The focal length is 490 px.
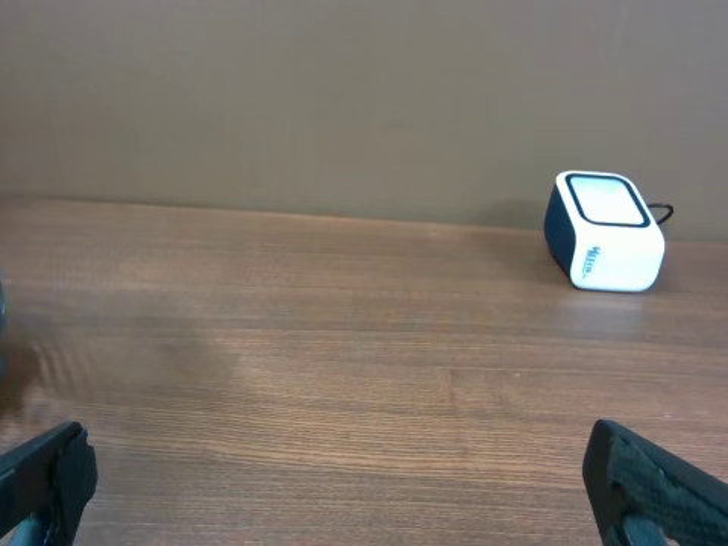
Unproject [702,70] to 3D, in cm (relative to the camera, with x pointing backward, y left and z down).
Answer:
(-55.8, -37.5, -22.4)

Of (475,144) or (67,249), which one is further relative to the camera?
(475,144)

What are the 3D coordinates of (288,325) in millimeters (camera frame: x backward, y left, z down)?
(-417, 64, 45)

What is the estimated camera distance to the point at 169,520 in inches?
10.06

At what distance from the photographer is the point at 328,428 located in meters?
0.32

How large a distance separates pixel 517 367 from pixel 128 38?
0.53m

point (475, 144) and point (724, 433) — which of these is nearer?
point (724, 433)

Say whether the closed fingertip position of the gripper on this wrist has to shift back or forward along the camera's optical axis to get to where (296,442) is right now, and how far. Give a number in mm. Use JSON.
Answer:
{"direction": "forward", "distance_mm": 215}

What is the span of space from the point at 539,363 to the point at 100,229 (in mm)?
476

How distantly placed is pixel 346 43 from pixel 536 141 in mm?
251

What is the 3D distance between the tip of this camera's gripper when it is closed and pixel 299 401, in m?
0.25

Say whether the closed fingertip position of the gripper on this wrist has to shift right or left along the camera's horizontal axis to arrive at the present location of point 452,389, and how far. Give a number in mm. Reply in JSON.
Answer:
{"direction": "right", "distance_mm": 70}

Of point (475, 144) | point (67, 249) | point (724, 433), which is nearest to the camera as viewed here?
point (724, 433)

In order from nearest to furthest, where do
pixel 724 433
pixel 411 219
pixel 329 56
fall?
pixel 724 433 < pixel 329 56 < pixel 411 219

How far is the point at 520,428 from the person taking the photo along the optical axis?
1.109ft

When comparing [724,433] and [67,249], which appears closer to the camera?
[724,433]

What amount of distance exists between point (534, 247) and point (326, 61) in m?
0.32

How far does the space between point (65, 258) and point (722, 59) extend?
0.73 meters

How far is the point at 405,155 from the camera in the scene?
1.985 ft

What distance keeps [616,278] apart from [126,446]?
45.8 centimetres

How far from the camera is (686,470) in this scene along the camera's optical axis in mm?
74

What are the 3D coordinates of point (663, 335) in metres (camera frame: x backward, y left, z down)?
(-0.448, -0.267, 0.056)

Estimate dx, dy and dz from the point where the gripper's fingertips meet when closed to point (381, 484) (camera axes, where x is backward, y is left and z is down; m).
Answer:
(-0.194, -0.015, 0.090)

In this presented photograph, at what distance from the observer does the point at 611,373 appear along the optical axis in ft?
1.30

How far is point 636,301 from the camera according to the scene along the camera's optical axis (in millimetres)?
497

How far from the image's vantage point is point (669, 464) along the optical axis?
2.99 inches

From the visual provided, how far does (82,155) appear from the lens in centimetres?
60.1
